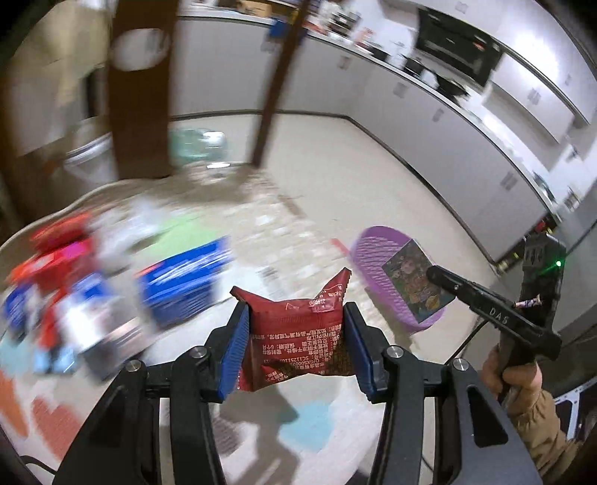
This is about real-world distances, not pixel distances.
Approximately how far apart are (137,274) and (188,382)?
217mm

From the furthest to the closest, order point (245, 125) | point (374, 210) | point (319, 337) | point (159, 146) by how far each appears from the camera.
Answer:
point (245, 125), point (374, 210), point (159, 146), point (319, 337)

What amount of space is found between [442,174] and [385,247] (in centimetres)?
164.7

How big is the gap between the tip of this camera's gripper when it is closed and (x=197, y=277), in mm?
117

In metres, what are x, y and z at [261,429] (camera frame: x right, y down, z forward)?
(-0.033, 0.165, 0.159)

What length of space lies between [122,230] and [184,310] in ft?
0.427

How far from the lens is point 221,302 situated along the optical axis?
0.231 m

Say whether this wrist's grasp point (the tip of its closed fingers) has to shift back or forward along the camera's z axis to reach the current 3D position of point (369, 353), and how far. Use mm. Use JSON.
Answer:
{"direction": "back", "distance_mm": 57}

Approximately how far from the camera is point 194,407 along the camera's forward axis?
0.154ft

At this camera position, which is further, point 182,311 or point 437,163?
point 437,163

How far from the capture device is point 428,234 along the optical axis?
1.271m

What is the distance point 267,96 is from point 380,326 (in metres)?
0.338

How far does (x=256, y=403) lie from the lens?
0.176m

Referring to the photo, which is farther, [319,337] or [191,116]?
[191,116]

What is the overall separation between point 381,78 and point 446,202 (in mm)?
1299

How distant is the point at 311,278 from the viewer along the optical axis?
281 mm

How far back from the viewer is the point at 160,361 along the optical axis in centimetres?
17.2

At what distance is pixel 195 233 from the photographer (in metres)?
0.274

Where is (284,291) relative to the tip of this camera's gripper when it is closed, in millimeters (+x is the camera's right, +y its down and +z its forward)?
(-14, 15, 130)

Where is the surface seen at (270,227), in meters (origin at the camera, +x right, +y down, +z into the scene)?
(-0.036, -0.029, 0.310)

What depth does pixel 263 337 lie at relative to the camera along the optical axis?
108mm

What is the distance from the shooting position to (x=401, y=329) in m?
0.263

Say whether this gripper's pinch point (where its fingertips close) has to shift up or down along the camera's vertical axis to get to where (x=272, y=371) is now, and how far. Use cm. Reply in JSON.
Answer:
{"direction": "down", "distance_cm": 2.9}

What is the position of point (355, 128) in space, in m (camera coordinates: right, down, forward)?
(0.585, -1.195, 2.008)

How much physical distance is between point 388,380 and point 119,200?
0.340m

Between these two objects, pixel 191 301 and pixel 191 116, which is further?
pixel 191 116

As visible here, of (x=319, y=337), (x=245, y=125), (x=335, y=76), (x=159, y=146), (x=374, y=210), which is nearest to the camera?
(x=319, y=337)
